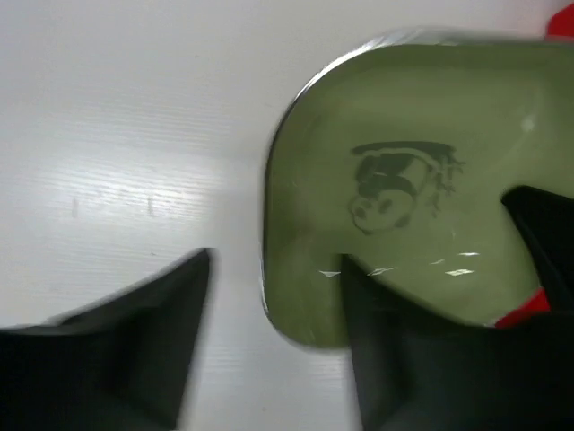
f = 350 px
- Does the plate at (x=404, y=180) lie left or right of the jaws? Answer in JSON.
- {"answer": "right"}
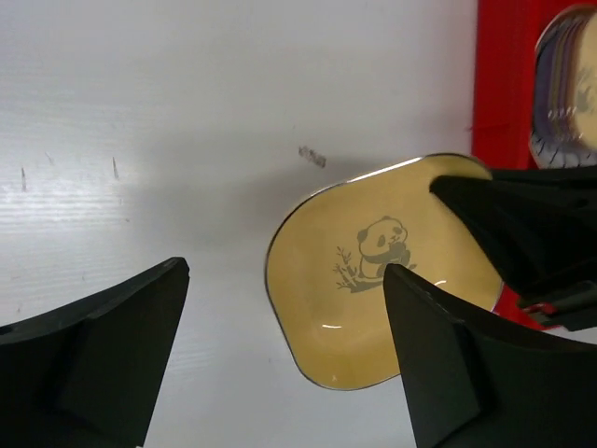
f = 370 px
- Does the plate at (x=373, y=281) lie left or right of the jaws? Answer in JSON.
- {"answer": "right"}
